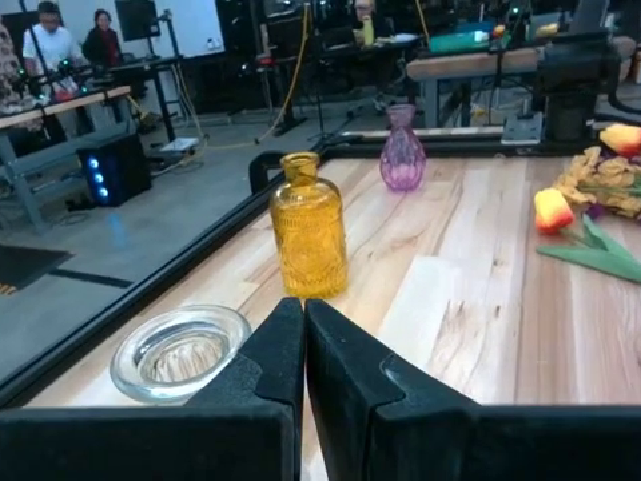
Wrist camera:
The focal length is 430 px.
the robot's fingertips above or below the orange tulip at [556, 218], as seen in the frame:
below
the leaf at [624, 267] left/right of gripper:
right
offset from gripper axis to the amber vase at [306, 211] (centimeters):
right by 2.6, then down by 4.3
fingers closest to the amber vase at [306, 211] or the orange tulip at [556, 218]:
amber vase
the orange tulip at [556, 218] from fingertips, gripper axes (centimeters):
right by 27.8, then down by 6.4, then forward by 31.0
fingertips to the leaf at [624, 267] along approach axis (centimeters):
23.5
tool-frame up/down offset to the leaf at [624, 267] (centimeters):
down by 8.5
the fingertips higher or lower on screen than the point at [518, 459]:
higher
